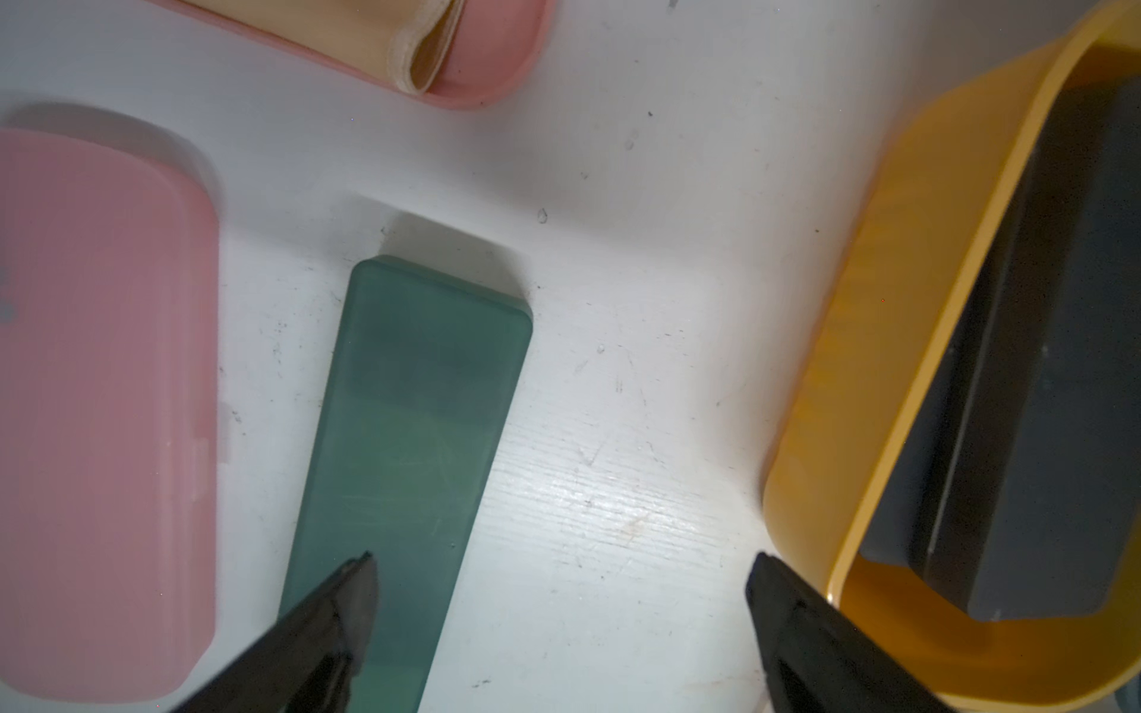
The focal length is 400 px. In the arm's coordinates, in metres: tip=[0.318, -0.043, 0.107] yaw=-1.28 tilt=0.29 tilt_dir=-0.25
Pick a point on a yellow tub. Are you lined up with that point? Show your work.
Yellow tub: pixel (861, 377)
Spot straight below the gripper: (532, 417)
Error right in the image ~ 0.125 m
Error up in the image ~ 0.025 m
Image right, in the arm's axes = (cos(yaw), sin(yaw)) = (cos(-1.28), sin(-1.28)) = (0.287, -0.958)
Image up, in the arm's axes = (-sin(yaw), cos(yaw)) = (0.958, 0.287)
Move = error right * image right + error up * image up = 0.125 * (0.287, -0.958) + 0.025 * (0.958, 0.287) = (0.060, -0.113) m
New position = tip + move = (0.318, -0.043) + (0.060, -0.113) = (0.378, -0.156) m
Distance to move = sqrt(0.060**2 + (-0.113)**2) = 0.128 m
Lined up (within 0.02 m)? 0.128 >= 0.02, so no
